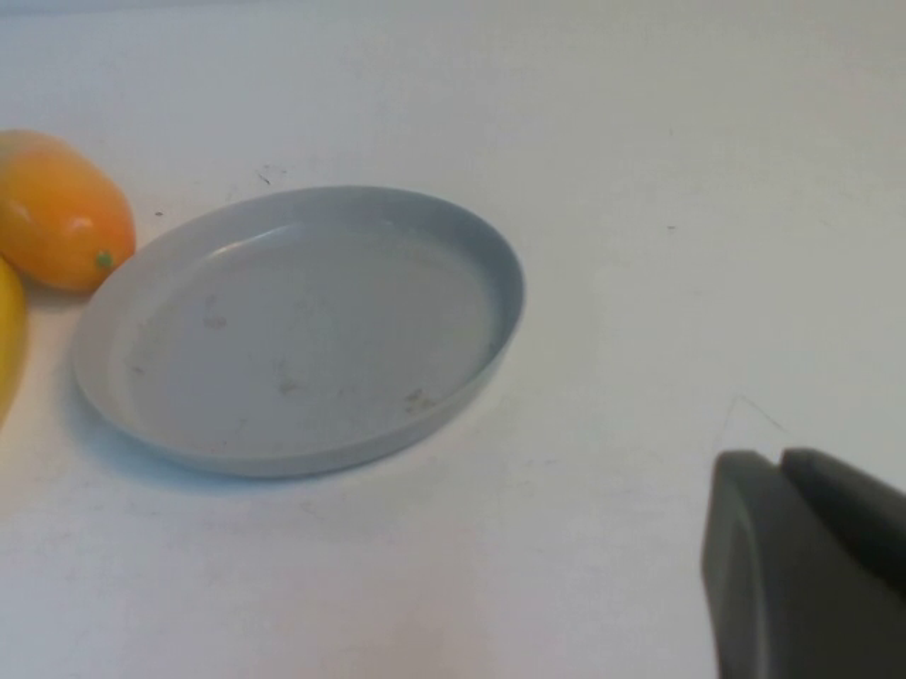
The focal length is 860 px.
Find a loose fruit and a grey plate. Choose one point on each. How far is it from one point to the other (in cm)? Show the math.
Loose fruit: pixel (57, 214), depth ≈ 40.1 cm
Grey plate: pixel (467, 270), depth ≈ 41.2 cm
Offset in the image plane ≈ 19.2 cm
Depth offset = 41.2 - 40.1 = 1.1 cm
Straight-line distance = √(offset in the image plane² + depth offset²) = √(19.2² + 1.1²) = 19.2 cm
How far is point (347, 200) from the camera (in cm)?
44.9
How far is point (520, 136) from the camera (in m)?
0.517
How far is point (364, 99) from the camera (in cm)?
57.6
